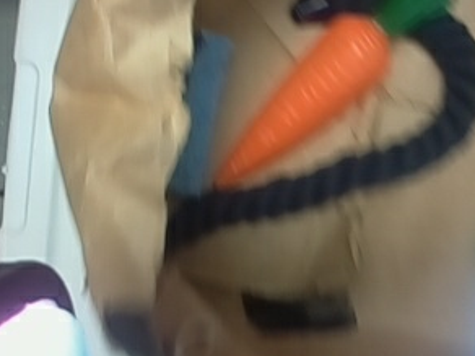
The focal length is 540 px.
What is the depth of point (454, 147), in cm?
22.3
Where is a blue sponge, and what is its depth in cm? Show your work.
Pixel: (212, 51)
Opposite edges: (186, 196), (215, 34)
Apparent span = sqrt((215 - 186)^2 + (196 - 34)^2) = 165 px
Real span ≈ 6.9 cm
Depth = focal length * real span / apparent span = 540 * 6.9 / 165 = 22.6 cm
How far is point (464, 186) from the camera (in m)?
0.23
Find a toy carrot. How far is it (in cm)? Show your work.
Pixel: (342, 67)
Opposite edges: (304, 56), (354, 102)
Apparent span = sqrt((354 - 304)^2 + (102 - 56)^2) = 68 px
Real span ≈ 2.8 cm
Depth = focal length * real span / apparent span = 540 * 2.8 / 68 = 22.2 cm
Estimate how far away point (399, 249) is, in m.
0.24
